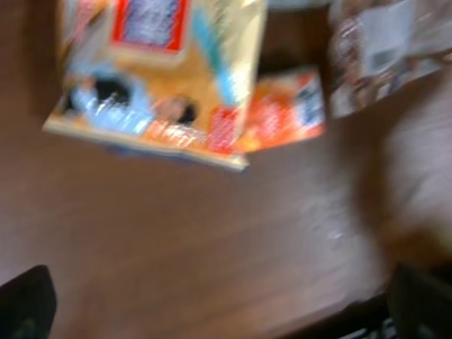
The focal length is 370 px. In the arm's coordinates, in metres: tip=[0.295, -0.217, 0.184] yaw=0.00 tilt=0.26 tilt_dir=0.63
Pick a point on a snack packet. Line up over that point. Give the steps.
Snack packet: pixel (162, 9)
Where the gripper would land: (176, 142)
Gap right in the picture ≈ -0.005 m
Gap up in the picture ≈ 0.077 m
Picture right, in the arm's axes = (cos(yaw), sin(yaw)) = (cos(0.00), sin(0.00)) = (1.000, 0.000)
Picture up, in the arm's axes = (-sin(yaw), cos(yaw)) = (0.000, 1.000)
Move = gap right × picture right + gap up × picture up = -0.005 × (1.000, 0.000) + 0.077 × (0.000, 1.000) = (-0.005, 0.077) m
Goal = tip + move = (0.295, -0.217) + (-0.005, 0.077) = (0.290, -0.140) m
Distance to move = √((-0.005)² + 0.077²) = 0.077 m
Lined up before the move (within 0.02 m)? 0.077 ≥ 0.02, so no
